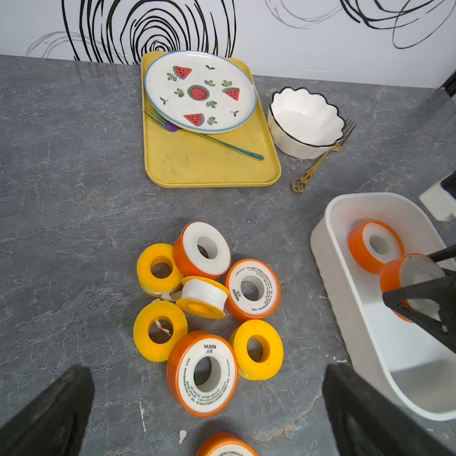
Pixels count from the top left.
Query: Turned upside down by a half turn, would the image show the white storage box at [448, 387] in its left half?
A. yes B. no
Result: A.
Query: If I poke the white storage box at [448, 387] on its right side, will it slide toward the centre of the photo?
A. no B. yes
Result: B.
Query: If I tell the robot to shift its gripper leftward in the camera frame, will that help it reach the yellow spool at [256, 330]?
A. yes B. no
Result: B.
